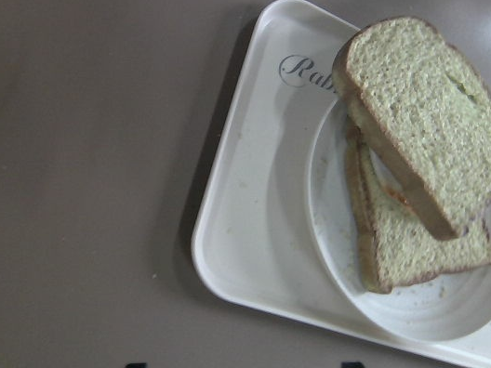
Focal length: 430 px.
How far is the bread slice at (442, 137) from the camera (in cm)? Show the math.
Real size: about 14.2 cm
Edge pixels: (367, 27), (488, 203)
Apparent size = sqrt((488 - 367)^2 + (203 - 27)^2) = 214 px
Depth = focal length * real size / apparent size = 430 * 14.2 / 214 = 28.5 cm
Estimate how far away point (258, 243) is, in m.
0.290
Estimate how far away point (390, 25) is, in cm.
30.0
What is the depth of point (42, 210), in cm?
25.1
